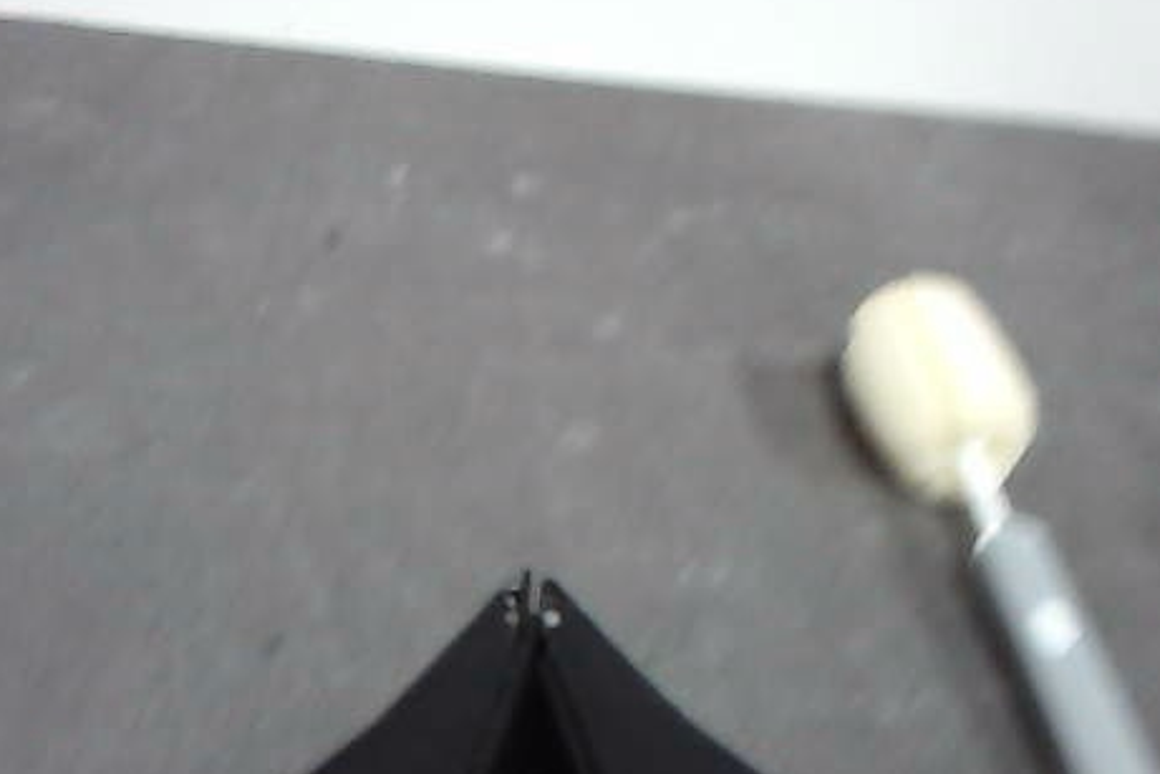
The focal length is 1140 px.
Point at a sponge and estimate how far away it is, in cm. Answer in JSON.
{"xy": [934, 379], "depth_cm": 38.7}
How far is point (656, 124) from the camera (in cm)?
70.3
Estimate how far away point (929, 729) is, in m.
0.307
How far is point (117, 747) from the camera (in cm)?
26.6
